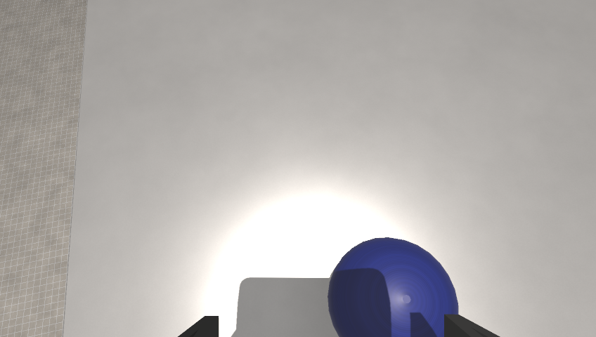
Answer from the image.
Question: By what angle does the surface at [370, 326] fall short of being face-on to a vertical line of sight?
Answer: About 37°.

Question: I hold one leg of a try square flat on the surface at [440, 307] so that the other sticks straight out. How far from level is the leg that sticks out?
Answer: About 61°.

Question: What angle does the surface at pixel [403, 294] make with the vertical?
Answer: About 83°.

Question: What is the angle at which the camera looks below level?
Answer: About 67°.

